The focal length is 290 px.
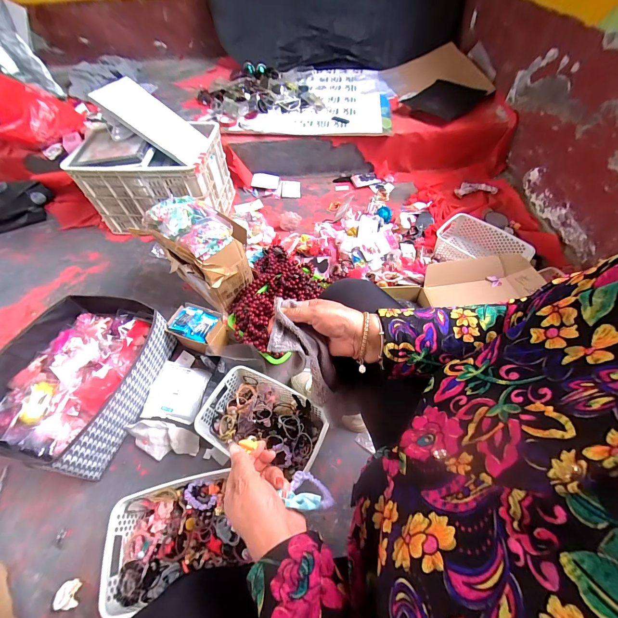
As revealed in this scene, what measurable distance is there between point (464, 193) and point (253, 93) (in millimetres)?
1251

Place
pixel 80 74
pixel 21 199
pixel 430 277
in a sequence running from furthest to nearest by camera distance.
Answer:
1. pixel 80 74
2. pixel 21 199
3. pixel 430 277

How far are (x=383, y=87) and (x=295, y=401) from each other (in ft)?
5.71

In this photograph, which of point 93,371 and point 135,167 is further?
point 135,167

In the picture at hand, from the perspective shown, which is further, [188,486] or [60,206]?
[60,206]

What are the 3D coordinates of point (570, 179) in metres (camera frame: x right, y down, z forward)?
(0.979, -0.487, 1.083)

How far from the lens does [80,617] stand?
0.58 metres

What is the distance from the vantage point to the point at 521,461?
174 millimetres

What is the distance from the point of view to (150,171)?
102.5 centimetres

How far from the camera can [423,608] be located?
16.9 centimetres

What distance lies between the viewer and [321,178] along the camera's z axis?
1.47 meters

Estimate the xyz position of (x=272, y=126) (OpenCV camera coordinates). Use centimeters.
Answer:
(-17.7, -88.5, 140.3)

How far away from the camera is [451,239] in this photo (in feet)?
3.87

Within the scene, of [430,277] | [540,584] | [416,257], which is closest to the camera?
[540,584]

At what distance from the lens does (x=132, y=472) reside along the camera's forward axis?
0.73 meters

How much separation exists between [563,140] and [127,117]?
1.62m

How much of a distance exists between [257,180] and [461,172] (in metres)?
0.98

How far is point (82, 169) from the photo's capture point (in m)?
1.04

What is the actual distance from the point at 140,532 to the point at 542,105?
6.363 feet

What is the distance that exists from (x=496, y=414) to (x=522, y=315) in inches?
5.77

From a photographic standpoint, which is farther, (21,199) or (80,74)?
(80,74)

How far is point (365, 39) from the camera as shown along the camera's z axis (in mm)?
1830

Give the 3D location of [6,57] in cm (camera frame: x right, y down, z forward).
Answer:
(-155.8, -129.5, 149.0)
